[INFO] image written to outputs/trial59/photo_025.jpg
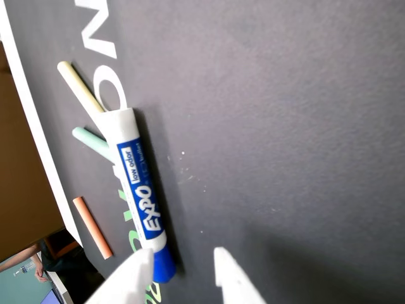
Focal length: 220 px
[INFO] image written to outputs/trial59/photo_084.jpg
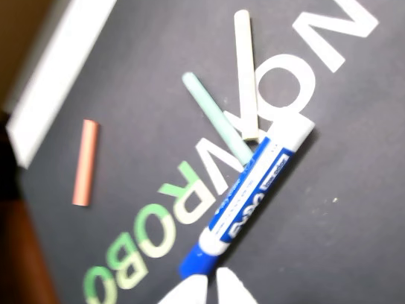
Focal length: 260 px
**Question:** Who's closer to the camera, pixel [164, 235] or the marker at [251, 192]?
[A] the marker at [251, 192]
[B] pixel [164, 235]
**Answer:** [A] the marker at [251, 192]

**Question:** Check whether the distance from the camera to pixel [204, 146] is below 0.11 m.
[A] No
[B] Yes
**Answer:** [A] No

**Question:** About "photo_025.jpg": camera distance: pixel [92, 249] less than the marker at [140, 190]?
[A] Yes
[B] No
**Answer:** [B] No

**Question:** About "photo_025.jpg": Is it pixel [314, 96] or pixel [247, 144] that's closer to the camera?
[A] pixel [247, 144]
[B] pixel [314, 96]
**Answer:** [B] pixel [314, 96]

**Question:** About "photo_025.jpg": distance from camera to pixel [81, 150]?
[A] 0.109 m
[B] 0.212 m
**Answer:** [B] 0.212 m

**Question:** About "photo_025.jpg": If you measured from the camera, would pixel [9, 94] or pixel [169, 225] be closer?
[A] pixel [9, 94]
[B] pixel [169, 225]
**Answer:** [B] pixel [169, 225]

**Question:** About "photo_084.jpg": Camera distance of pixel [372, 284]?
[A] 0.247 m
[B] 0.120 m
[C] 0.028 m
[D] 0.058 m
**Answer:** [B] 0.120 m

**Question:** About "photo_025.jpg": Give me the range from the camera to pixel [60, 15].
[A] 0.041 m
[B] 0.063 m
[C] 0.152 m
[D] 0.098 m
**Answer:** [C] 0.152 m

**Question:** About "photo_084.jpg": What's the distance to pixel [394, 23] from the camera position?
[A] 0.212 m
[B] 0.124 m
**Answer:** [B] 0.124 m

